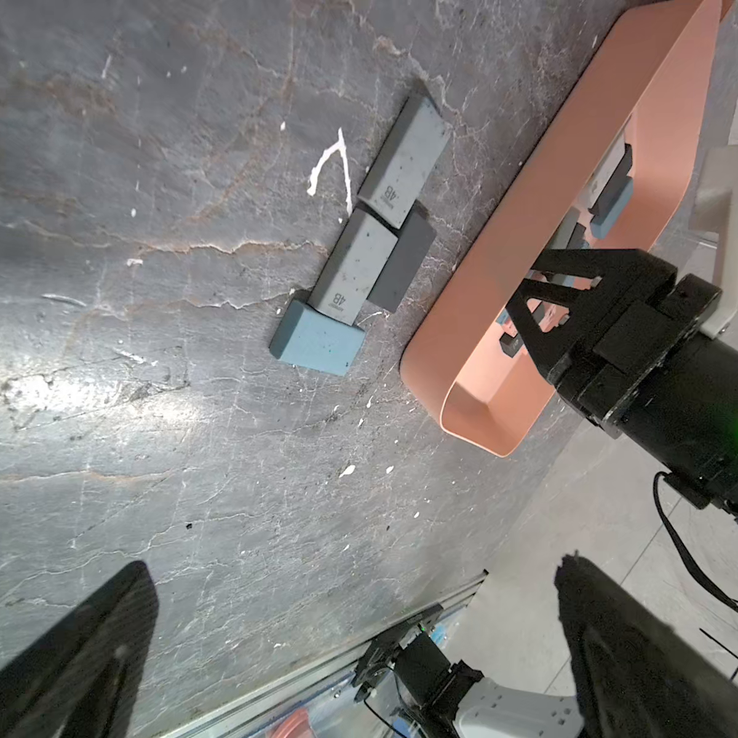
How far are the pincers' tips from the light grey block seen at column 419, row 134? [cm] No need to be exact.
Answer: 16
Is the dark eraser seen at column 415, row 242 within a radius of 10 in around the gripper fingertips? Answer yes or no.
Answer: yes
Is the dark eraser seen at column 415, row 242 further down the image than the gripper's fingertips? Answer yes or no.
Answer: no
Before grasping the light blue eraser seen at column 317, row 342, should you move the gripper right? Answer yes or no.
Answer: no
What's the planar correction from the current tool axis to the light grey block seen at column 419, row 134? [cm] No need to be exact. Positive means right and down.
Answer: (2, -9)
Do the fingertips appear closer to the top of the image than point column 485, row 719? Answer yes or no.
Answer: yes
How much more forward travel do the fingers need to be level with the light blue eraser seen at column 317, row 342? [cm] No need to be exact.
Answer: 11
